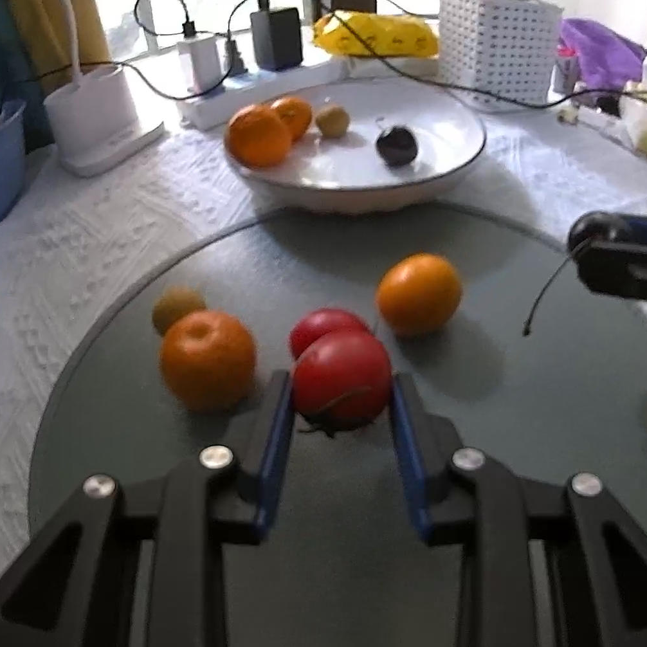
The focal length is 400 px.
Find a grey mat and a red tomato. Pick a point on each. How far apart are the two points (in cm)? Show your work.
Grey mat: at (566, 405), depth ≈ 14.1 cm
Red tomato: at (339, 379), depth ≈ 10.5 cm
Difference across the image ≈ 9.8 cm
Depth difference = 14.1 - 10.5 = 3.6 cm
Distance = sqrt(difference across the image^2 + depth difference^2) = sqrt(9.8^2 + 3.6^2) = 10.4 cm
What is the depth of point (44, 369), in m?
0.162
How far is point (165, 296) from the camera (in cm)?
16.2
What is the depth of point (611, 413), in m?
0.135
